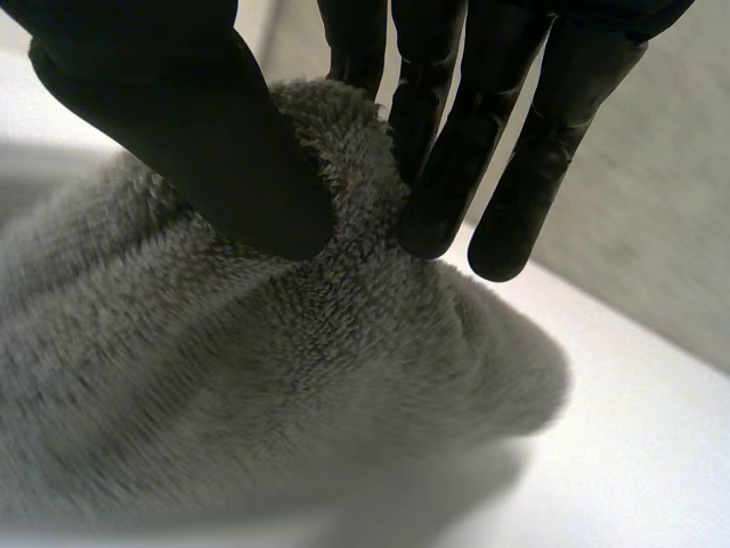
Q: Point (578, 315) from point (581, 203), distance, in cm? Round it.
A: 16 cm
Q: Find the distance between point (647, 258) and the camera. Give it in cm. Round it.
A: 57 cm
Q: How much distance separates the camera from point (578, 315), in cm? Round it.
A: 56 cm
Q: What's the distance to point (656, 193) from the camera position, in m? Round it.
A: 0.56 m
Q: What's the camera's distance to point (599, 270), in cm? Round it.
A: 61 cm
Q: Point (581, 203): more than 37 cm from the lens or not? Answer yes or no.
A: Yes
